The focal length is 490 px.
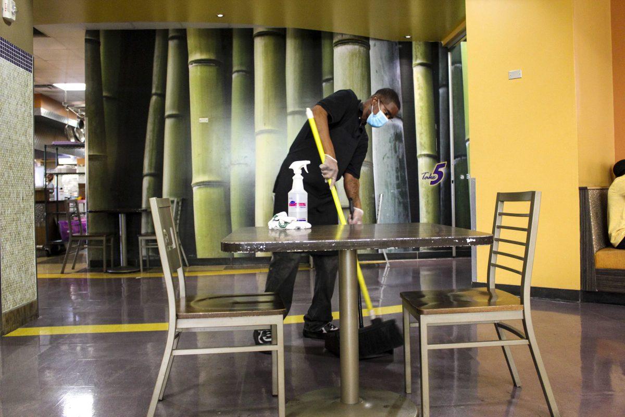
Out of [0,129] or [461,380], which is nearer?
[461,380]

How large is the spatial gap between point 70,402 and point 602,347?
2645 mm

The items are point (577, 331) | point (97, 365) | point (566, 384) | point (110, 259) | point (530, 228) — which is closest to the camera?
point (530, 228)

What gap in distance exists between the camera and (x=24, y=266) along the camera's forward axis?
3389 millimetres

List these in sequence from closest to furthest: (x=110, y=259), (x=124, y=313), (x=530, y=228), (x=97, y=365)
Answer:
(x=530, y=228), (x=97, y=365), (x=124, y=313), (x=110, y=259)

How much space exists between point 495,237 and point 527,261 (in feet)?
0.92

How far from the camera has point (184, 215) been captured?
6.38m

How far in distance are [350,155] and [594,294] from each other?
2.47m

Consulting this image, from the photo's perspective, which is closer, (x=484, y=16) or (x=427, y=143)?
(x=484, y=16)

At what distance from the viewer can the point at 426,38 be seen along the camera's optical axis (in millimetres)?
6469

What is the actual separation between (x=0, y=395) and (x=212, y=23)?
4983 millimetres

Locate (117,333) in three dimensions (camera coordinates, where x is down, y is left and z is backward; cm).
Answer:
(80, 126, -318)

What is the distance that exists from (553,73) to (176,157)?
4.40m

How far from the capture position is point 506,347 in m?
2.17

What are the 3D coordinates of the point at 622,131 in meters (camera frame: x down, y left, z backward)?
(-0.68, -2.73, -4.37)

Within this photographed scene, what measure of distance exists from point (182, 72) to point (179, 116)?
22.5 inches

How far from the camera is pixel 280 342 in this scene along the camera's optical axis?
165cm

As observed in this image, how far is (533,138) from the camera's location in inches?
160

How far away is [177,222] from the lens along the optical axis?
20.4 ft

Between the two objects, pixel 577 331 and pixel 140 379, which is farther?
pixel 577 331

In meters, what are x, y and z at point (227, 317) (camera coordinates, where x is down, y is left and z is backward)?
(0.37, 0.29, -1.68)

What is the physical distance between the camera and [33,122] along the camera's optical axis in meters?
3.60

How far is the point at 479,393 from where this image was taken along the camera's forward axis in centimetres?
206
